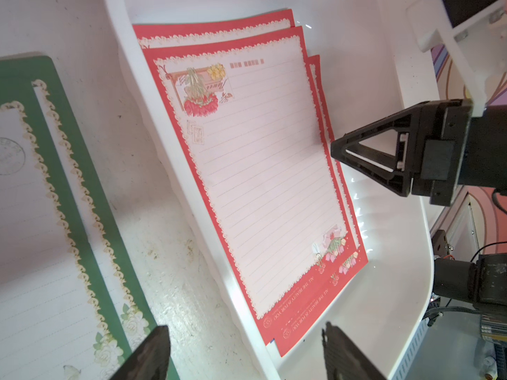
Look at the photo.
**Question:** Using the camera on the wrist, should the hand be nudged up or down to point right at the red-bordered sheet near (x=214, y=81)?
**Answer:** up

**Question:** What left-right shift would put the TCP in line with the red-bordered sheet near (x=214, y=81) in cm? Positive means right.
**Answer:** -2.6

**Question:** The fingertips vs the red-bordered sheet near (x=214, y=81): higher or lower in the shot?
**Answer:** lower

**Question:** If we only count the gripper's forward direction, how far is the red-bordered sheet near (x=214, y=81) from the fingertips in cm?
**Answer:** 16.1

